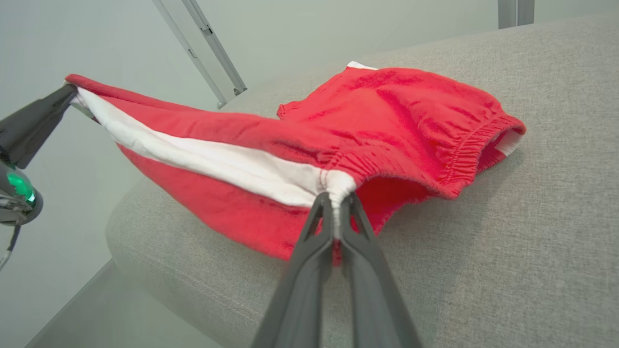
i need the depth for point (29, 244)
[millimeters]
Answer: The depth is 693mm.
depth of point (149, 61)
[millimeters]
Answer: About 886mm.
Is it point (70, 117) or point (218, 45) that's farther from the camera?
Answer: point (218, 45)
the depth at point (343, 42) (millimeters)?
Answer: The camera is 815mm from point (343, 42).
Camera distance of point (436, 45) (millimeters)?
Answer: Looks like 391mm.
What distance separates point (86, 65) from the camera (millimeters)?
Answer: 757mm.
